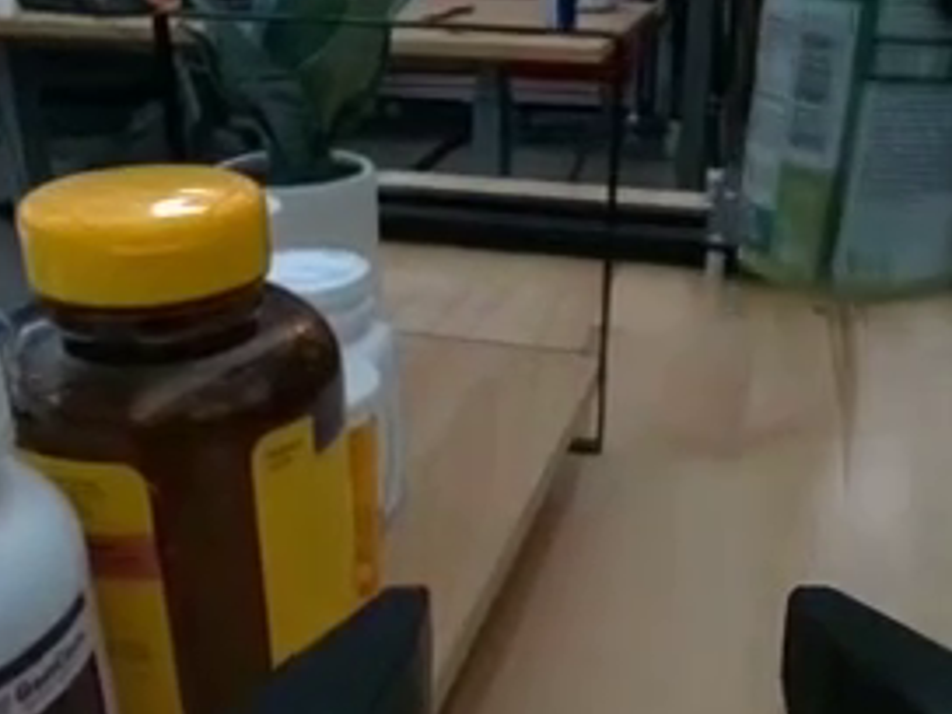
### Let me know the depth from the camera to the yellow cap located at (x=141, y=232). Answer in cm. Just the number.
20.3

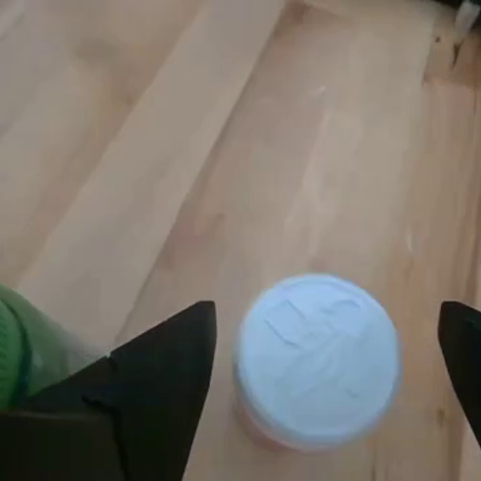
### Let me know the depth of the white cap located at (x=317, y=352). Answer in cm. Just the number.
9.6

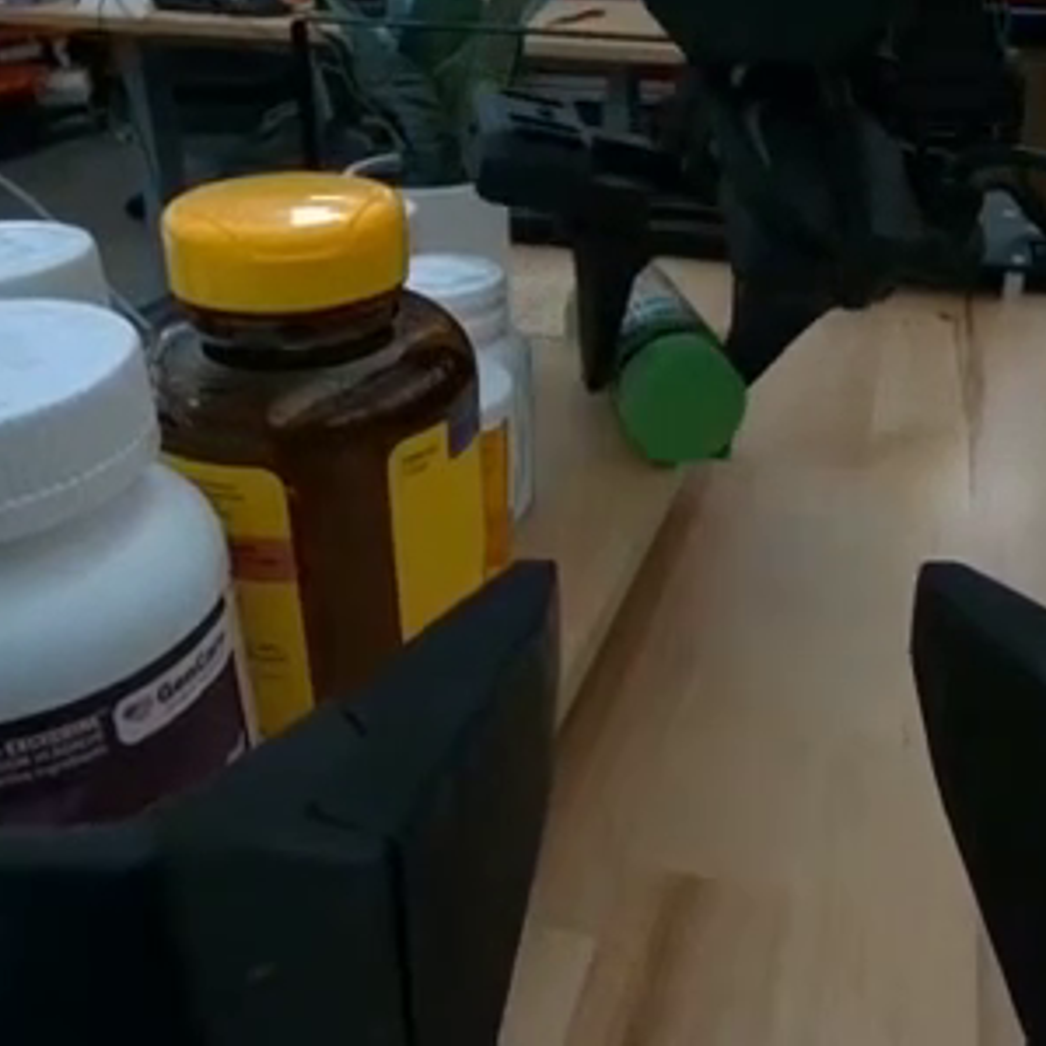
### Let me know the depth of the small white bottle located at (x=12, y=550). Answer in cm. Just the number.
15.8

